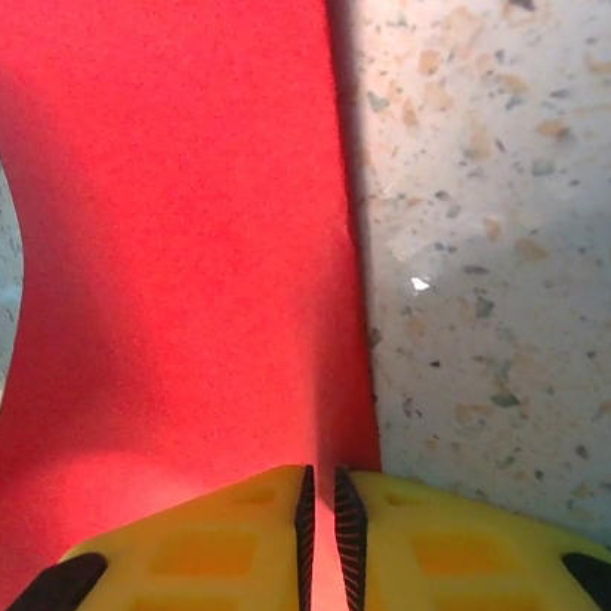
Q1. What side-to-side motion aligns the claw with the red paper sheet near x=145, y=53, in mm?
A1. 27 millimetres to the left.

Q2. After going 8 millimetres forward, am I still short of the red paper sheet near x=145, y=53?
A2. Yes.

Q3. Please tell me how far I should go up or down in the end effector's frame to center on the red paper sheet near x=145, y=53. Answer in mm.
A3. 64 millimetres up.

